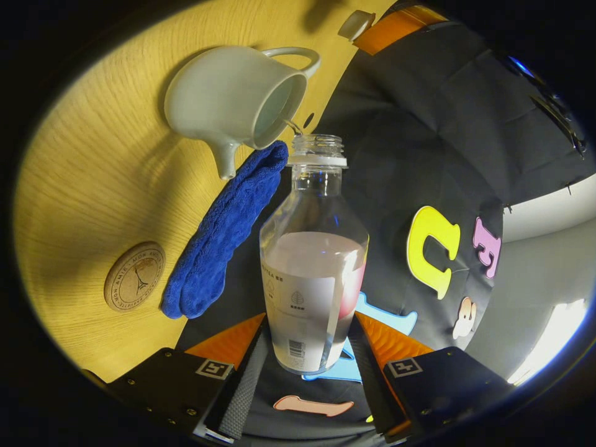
The camera sees the spot at (208, 225) at a depth of 27 cm.
The spot at (283, 275) is at a depth of 8 cm.
From where the picture was taken, the spot at (208, 233) is about 28 cm away.
Weighing the spot at (191, 300) against the spot at (146, 303) for camera distance, the nearer is the spot at (146, 303).
